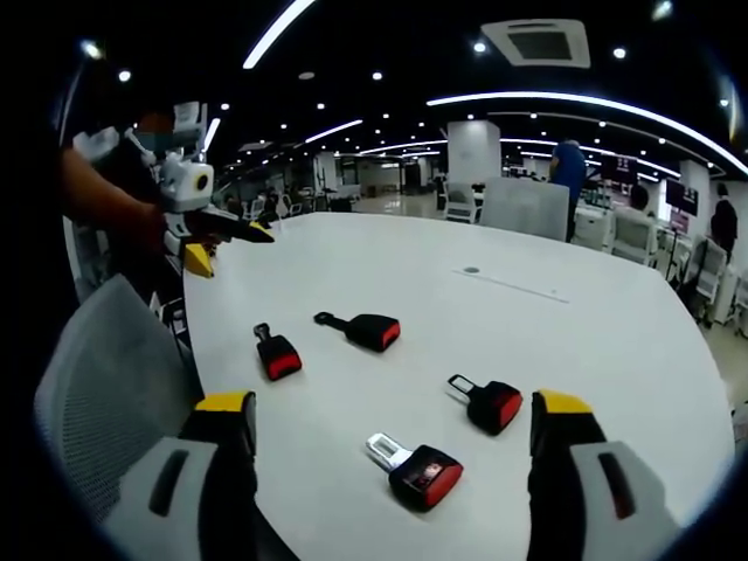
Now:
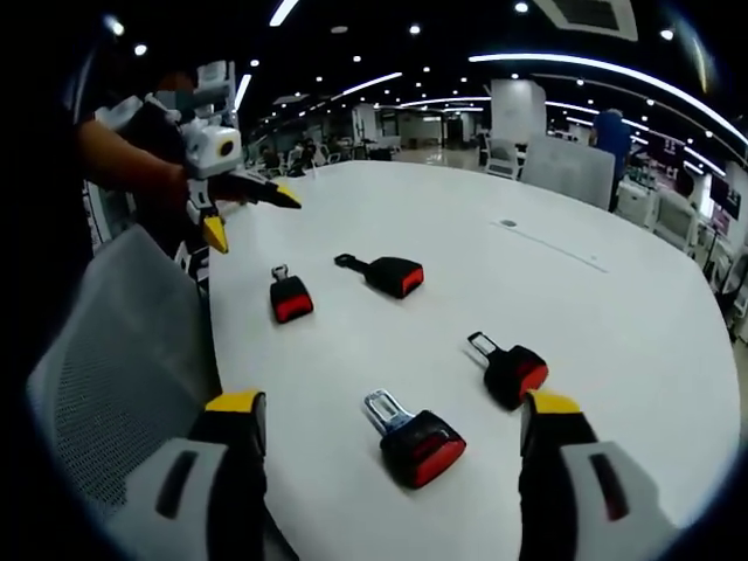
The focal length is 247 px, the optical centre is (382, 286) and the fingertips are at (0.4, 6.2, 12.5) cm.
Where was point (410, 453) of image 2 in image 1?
[416, 481]
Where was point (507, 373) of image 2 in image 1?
[487, 405]
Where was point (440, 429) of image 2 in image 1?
[439, 458]
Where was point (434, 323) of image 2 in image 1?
[415, 371]
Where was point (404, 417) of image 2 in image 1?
[405, 453]
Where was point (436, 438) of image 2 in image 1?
[437, 466]
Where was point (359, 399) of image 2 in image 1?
[359, 444]
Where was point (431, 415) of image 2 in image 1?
[429, 448]
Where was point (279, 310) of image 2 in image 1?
[271, 368]
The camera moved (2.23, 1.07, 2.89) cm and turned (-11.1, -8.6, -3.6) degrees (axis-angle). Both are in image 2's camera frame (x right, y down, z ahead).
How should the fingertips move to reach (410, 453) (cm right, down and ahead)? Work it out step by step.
Same point in image 1: (416, 481)
Lens distortion: too large to triangulate
Estimated depth: about 13.3 cm
Right of the camera: about 1.8 cm
Down from the camera: about 10.8 cm
From the fingertips = (right, down, depth) - fingertips = (1.8, 10.8, 13.3) - (0.4, 6.2, 12.5) = (1.4, 4.6, 0.8) cm
Between the fingers? no
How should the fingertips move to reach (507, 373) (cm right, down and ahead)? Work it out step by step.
Same point in image 1: (487, 405)
Lens distortion: too large to triangulate
Estimated depth: about 17.6 cm
Right of the camera: about 10.3 cm
Down from the camera: about 7.2 cm
From the fingertips = (right, down, depth) - fingertips = (10.3, 7.2, 17.6) - (0.4, 6.2, 12.5) = (9.9, 1.0, 5.1) cm
Between the fingers? no
